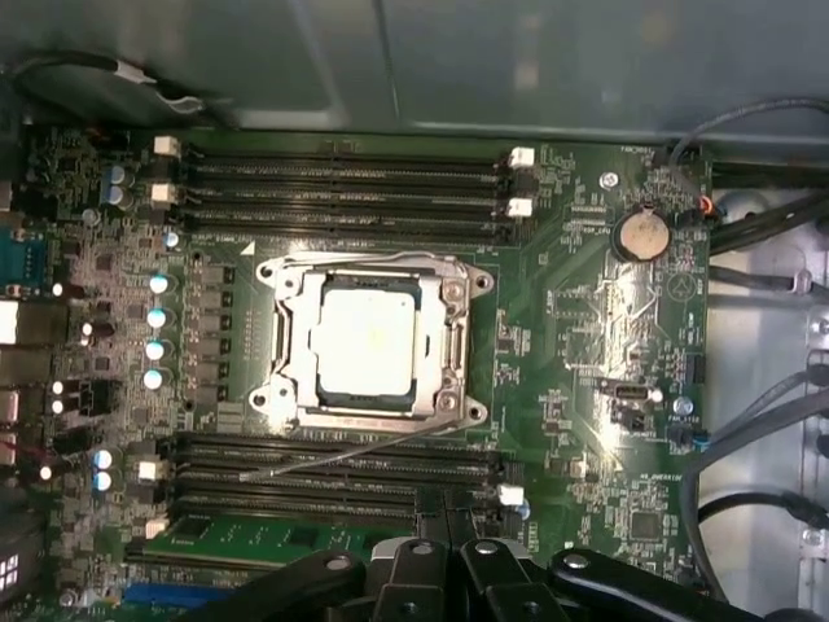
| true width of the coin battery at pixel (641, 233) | 1 inch |
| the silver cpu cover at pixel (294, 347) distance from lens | 9 inches |
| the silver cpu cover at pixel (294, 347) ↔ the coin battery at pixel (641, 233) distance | 6 inches |
